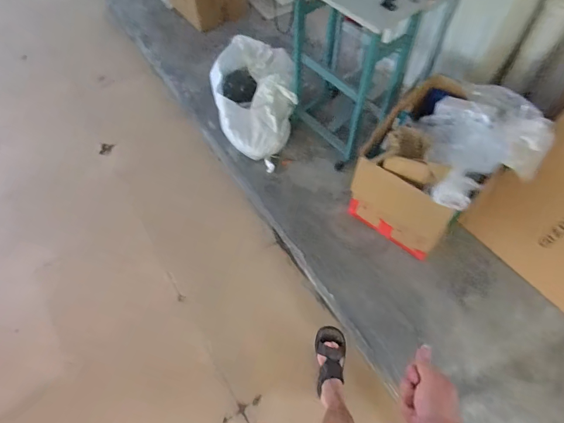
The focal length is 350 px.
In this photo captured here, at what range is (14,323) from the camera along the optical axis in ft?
5.927

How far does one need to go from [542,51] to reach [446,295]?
43.95 inches

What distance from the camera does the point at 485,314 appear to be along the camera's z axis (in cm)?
133.1

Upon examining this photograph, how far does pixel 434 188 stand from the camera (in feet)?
3.687

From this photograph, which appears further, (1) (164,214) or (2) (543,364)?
(1) (164,214)

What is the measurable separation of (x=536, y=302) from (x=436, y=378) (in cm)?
126.2

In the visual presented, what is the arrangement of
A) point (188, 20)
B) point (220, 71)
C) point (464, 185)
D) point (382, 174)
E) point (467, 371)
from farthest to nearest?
point (188, 20), point (220, 71), point (382, 174), point (467, 371), point (464, 185)

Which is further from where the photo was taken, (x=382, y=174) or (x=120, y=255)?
(x=120, y=255)

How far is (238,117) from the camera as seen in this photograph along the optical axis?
1.672m

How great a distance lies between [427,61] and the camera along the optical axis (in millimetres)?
1614

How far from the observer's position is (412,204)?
4.870ft

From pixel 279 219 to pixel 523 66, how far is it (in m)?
1.297

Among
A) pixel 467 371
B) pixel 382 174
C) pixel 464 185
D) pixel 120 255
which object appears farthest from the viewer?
pixel 120 255

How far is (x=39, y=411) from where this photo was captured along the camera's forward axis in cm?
167.2

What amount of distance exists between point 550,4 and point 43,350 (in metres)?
2.756

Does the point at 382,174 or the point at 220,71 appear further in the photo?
the point at 220,71

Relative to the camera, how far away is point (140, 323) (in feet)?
6.343

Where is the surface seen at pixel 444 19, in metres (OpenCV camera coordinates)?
(0.683, -0.806, 1.477)

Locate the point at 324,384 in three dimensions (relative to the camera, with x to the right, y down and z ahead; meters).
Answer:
(0.151, 0.611, 1.233)

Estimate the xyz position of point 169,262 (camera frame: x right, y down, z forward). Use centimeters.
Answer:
(-64.7, 29.5, 205.6)

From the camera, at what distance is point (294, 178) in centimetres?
166.3

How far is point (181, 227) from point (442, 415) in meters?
1.861

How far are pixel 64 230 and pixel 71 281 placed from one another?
0.273 metres
